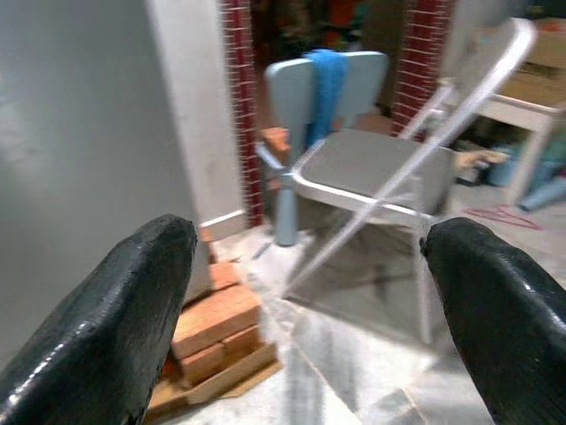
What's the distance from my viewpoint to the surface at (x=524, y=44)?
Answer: I'd estimate 60.9 cm.
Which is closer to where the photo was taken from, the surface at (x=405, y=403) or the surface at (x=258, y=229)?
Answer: The surface at (x=405, y=403) is in front.
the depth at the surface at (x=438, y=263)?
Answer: That's 9.5 cm.
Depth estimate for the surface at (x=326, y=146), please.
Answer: Close to 103.3 cm.
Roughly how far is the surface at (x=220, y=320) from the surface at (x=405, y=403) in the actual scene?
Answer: 48.3 cm or so.
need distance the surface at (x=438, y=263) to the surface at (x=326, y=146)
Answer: About 96.3 cm, straight-line.
